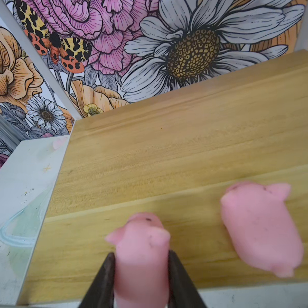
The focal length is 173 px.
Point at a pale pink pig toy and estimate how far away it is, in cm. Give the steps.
Position in the image: (140, 240)
Edges: (115, 260), (168, 260)
Apparent size = 168 − 115 = 53 px
Physical size ≈ 2.6 cm
Distance = focal length × physical size / apparent size = 173 × 2.6 / 53 = 8.5 cm
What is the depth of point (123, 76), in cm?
40.1
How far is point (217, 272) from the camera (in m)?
0.098
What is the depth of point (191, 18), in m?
0.300
